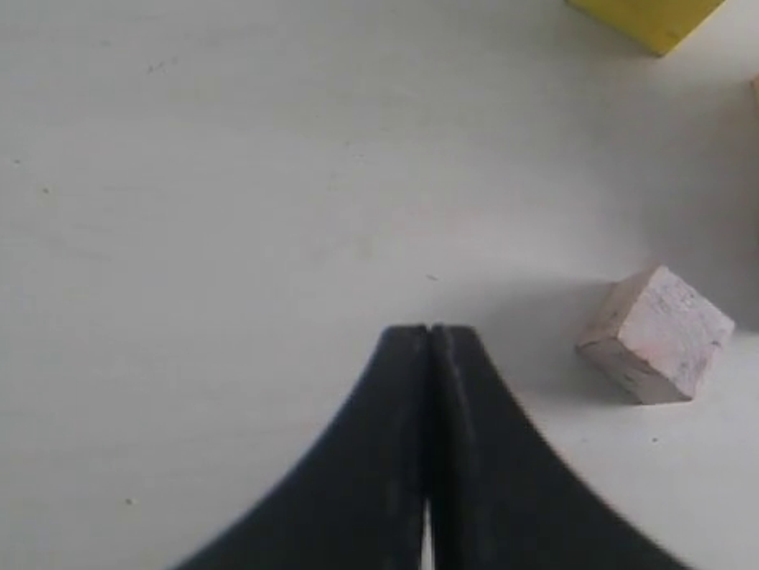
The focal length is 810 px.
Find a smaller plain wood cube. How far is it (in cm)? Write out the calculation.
Pixel: (656, 335)
Edge pixels: (607, 298), (704, 374)
Size in the image = sqrt((704 - 607)**2 + (374 - 298)**2) = 123 px
True size ~ 5.1 cm
Distance = focal length * true size / size in the image = 810 * 5.1 / 123 = 33.6 cm
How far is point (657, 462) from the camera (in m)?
0.348
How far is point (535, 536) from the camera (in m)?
0.068
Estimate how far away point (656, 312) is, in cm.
32.7
